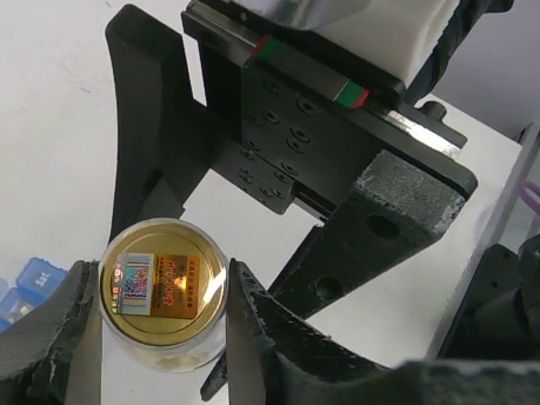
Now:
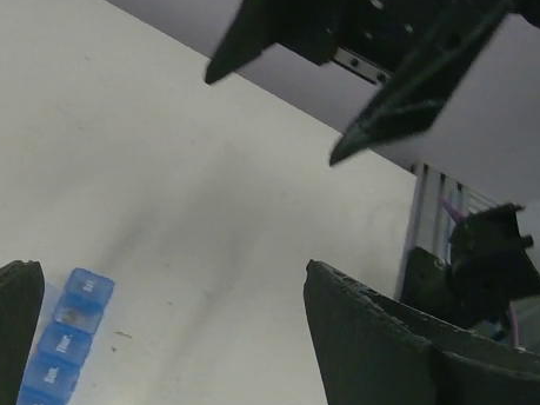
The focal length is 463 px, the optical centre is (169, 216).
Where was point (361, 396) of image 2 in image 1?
on the gripper
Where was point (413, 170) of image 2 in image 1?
[521, 138]
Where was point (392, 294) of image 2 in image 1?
[443, 308]
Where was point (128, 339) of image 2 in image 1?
hidden
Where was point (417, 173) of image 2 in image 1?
[524, 142]
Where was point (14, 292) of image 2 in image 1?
on the gripper
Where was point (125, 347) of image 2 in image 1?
hidden
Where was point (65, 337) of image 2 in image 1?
hidden
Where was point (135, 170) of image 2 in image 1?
hidden
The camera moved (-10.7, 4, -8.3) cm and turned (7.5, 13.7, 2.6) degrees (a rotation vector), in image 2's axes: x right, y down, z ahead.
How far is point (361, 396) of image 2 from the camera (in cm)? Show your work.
Same point in image 1: it moves with the camera, so can't triangulate
Depth ≈ 10.1 cm
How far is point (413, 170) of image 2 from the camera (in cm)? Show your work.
Same point in image 1: (521, 138)
Lens distortion: too large to triangulate
Depth ≈ 73.0 cm
